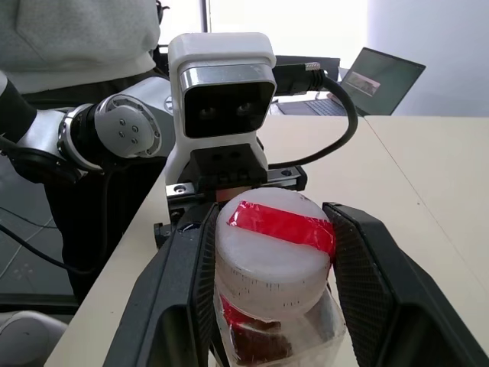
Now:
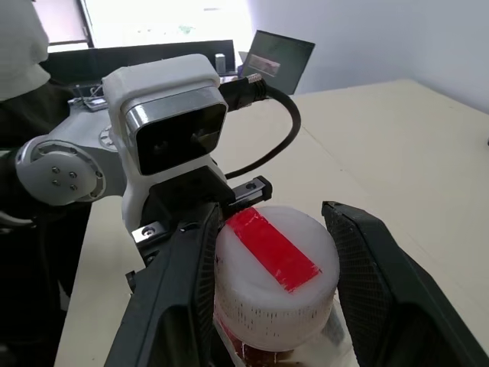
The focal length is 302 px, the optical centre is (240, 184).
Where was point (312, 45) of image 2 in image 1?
[422, 67]
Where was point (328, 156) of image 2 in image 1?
[408, 182]
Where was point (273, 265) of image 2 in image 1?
moved
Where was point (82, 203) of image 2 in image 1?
[143, 162]
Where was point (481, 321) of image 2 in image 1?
out of view
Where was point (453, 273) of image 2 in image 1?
out of view
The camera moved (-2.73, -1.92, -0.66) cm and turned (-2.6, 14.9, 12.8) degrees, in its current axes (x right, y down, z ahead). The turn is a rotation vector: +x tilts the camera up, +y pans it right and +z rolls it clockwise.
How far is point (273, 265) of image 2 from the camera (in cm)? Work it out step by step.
Same point in image 1: it moved, so can't triangulate
Estimated depth ≈ 8.2 cm
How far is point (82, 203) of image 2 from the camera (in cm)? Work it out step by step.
Same point in image 1: (143, 162)
Lens distortion: small
With the camera's turn undone = (143, 162) rotated by (2.6, -14.9, -12.8) degrees = (42, 179)
Parallax in x = 42 − 82 = -40 px
Pixels from centre = 42 − 240 = -198 px
Depth = (focal length × move right − pixels from centre × move ahead) ÷ parallax = (302 × (-2.73) − (-198) × (-0.66)) ÷ (-40) = (-824.46 − 130.68) ÷ (-40) = -955.14 ÷ (-40) = 23.9 cm
